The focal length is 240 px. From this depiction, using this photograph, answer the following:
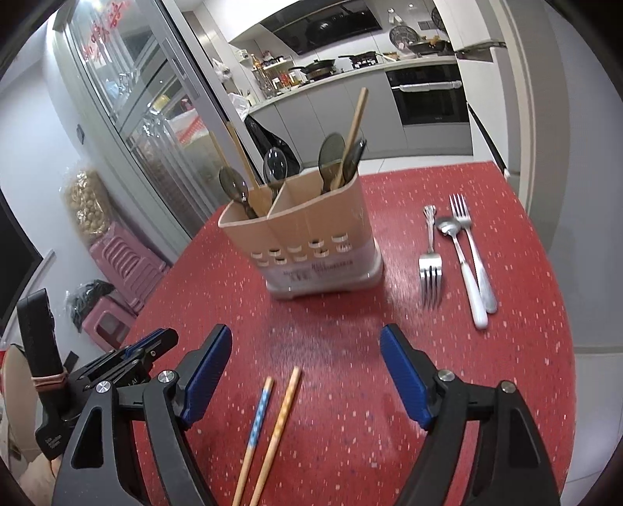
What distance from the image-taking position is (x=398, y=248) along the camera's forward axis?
30.3cm

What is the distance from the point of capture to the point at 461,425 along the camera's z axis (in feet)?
0.156

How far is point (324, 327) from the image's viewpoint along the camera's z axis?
0.872 ft

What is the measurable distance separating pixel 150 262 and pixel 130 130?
88.1 cm

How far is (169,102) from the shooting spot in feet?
1.701

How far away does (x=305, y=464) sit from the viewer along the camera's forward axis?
16.2 cm

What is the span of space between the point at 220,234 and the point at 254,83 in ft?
7.177

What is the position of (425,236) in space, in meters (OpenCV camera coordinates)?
(0.166, -0.041, 0.297)

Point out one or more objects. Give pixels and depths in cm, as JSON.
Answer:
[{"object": "spoon", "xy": [461, 264], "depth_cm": 23.6}]

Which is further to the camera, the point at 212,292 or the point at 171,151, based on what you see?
the point at 171,151

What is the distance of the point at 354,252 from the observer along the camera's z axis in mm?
246

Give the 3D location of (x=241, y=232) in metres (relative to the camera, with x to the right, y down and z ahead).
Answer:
(-0.067, -0.035, 0.246)

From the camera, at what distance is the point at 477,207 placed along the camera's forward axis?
287 mm

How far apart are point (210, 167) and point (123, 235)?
882mm

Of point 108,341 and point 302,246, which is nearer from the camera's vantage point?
point 302,246

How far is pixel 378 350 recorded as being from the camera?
0.722 ft

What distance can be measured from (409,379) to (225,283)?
1.237 feet

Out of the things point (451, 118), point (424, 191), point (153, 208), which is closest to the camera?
point (424, 191)
